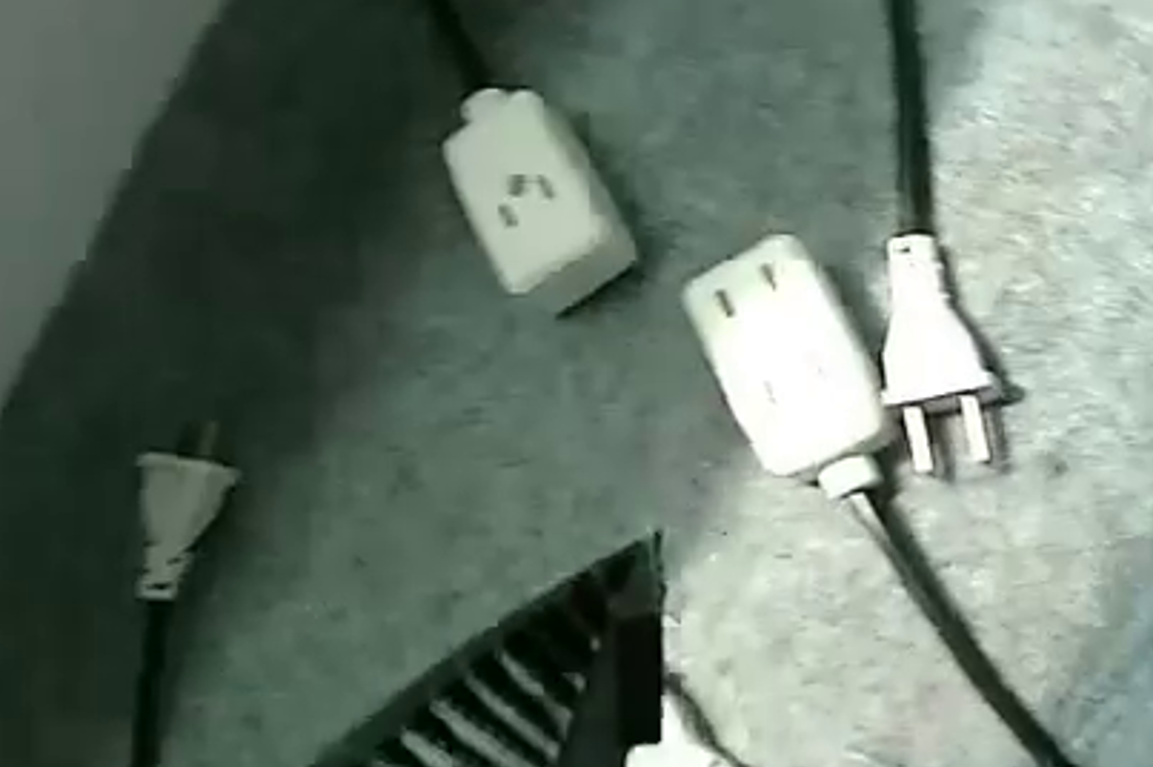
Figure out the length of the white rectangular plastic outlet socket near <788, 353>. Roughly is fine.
close to 5 centimeters
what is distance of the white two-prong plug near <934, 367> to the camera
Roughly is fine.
Around 27 centimeters.
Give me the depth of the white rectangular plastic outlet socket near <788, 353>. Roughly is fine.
Depth: 27 centimeters.
